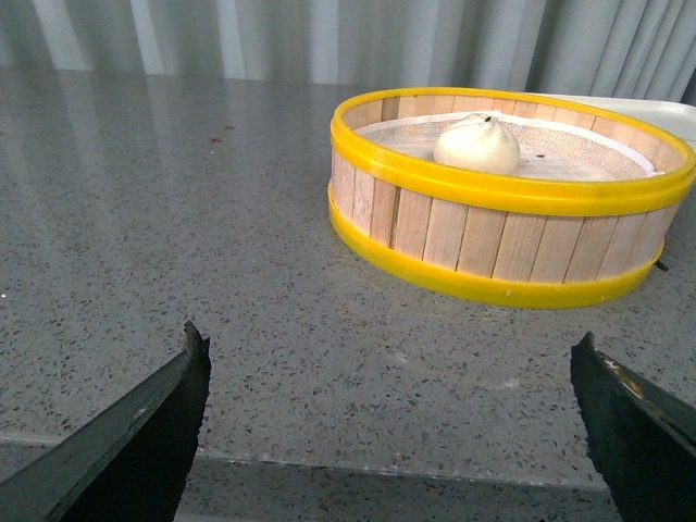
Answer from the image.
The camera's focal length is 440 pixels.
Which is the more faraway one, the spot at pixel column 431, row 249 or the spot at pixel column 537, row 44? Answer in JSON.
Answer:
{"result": "spot at pixel column 537, row 44"}
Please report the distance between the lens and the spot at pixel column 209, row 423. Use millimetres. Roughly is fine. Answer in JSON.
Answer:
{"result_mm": 157}
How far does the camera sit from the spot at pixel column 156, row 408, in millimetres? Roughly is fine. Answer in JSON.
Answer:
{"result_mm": 75}
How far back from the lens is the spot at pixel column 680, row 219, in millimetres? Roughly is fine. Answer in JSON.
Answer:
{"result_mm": 321}
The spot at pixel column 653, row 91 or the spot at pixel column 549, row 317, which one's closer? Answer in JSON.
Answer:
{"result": "spot at pixel column 549, row 317"}
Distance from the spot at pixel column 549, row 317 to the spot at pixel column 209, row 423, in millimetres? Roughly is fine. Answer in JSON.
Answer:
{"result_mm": 167}
